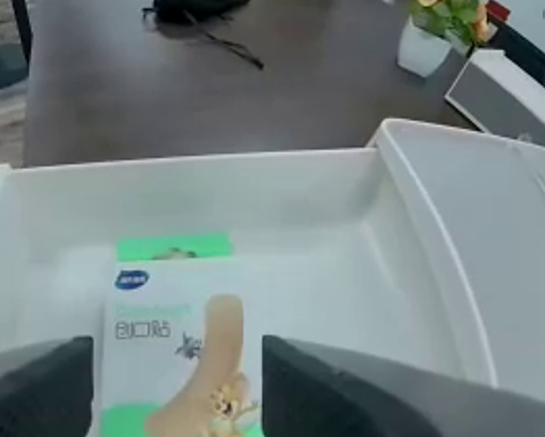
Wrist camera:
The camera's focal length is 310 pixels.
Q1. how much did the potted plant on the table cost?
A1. can't tell from the photo

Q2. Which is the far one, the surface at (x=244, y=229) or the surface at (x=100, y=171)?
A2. I think the surface at (x=244, y=229).

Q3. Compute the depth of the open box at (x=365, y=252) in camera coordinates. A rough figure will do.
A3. It's about 9 inches away.

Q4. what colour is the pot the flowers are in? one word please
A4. white

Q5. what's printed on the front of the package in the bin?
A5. it has a blue oval logo, a beige sock or foot shape and a little cartoon animal.

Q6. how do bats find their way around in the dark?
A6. most bats make high-pitched calls and listen for the echoes.

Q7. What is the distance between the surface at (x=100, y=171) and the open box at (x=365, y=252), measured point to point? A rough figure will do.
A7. Approximately 7 inches.

